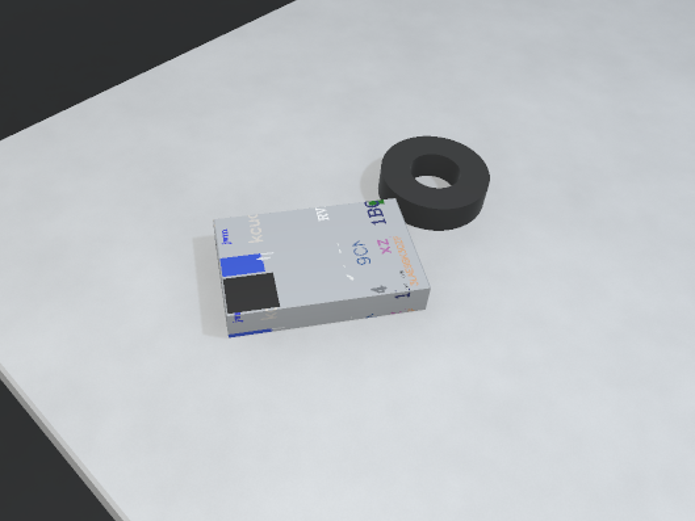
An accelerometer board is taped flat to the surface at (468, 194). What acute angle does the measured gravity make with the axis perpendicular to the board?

1 deg

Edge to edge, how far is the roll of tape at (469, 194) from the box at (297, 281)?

0.4 centimeters

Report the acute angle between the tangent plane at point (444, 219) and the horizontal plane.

90 deg

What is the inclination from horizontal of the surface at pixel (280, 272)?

0 deg

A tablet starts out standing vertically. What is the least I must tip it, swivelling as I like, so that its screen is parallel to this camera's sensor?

49 deg

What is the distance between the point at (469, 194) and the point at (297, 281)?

12.7 centimeters

